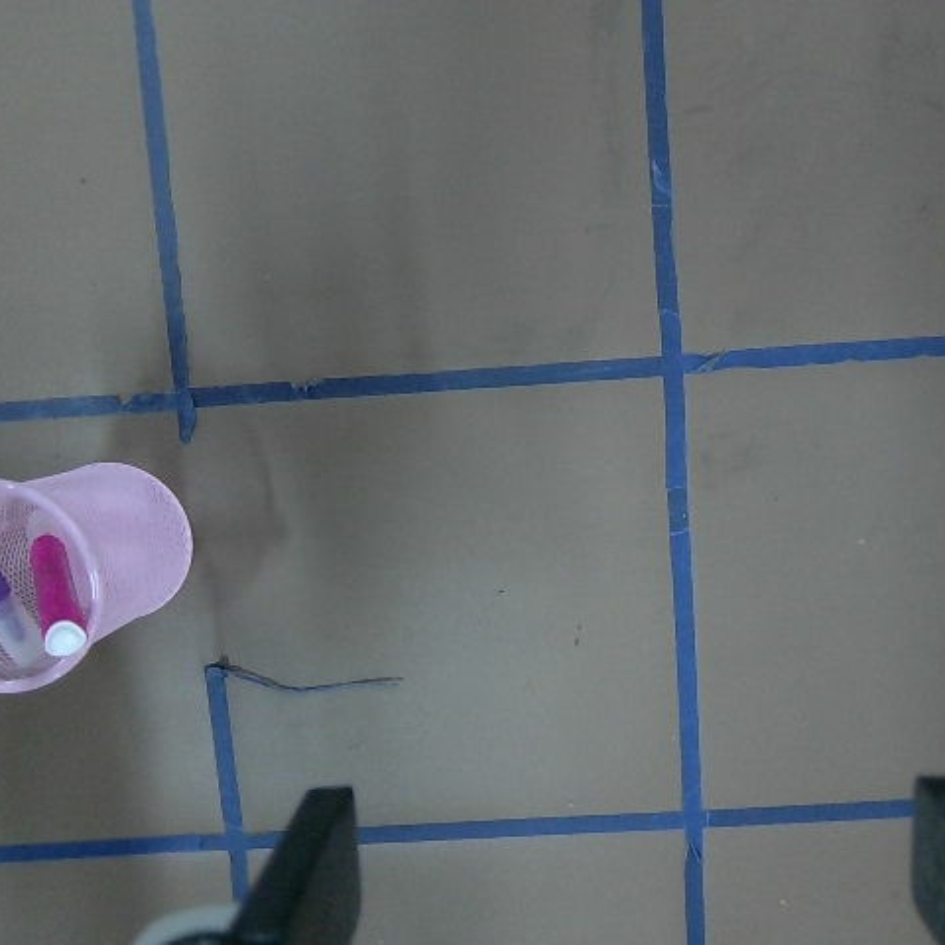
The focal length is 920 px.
the pink pen L/R = left
TCP to the pink pen along tool axis = 204 mm
